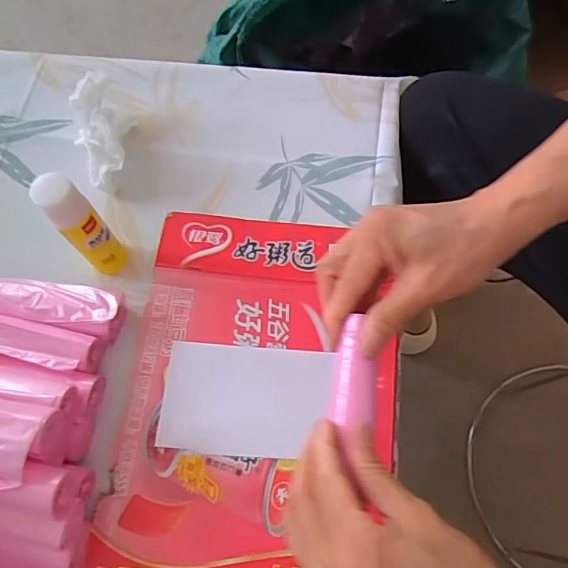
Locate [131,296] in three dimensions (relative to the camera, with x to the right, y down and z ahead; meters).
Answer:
(-0.124, 0.010, 0.401)

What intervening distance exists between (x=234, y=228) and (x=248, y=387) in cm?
13.3

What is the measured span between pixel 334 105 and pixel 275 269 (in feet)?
0.575

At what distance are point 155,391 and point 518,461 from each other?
2.113 feet

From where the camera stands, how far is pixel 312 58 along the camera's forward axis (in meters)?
0.682

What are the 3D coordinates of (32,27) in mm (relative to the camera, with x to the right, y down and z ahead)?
(-523, -533, 1024)

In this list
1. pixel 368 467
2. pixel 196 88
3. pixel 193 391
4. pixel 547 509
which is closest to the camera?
pixel 368 467

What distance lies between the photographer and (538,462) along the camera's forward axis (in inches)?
30.28

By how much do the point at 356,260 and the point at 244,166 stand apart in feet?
0.625

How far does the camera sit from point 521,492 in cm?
75.5

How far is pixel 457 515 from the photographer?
29.32 inches

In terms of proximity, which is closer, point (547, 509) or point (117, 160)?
point (117, 160)

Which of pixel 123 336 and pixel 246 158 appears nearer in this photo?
pixel 123 336

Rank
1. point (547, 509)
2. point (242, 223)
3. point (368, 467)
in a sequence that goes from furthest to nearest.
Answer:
point (547, 509) → point (242, 223) → point (368, 467)

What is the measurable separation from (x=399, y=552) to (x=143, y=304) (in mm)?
266

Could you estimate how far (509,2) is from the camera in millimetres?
558

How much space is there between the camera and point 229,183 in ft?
1.436

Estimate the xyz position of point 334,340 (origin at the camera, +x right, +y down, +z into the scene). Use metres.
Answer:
(0.032, 0.036, 0.313)

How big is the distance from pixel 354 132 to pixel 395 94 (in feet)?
0.199

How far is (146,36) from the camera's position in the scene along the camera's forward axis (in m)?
1.043

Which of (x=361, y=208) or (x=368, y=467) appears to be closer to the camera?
(x=368, y=467)

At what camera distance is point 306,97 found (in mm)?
470

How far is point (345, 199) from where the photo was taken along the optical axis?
16.94 inches
